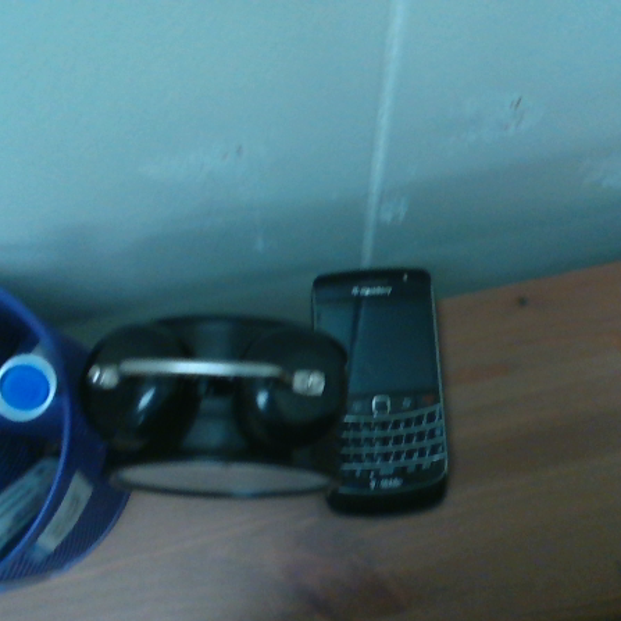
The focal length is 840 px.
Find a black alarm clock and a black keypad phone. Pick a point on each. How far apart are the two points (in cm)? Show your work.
Black alarm clock: pixel (211, 403), depth ≈ 30.9 cm
Black keypad phone: pixel (385, 389), depth ≈ 39.7 cm
Offset across the image ≈ 6.8 cm
Depth offset = 39.7 − 30.9 = 8.8 cm
Total distance = √(offset across the image² + depth offset²) = √(6.8² + 8.8²) = 11.1 cm
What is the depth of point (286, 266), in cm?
41.5
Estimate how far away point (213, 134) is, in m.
0.274
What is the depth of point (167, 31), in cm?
21.9
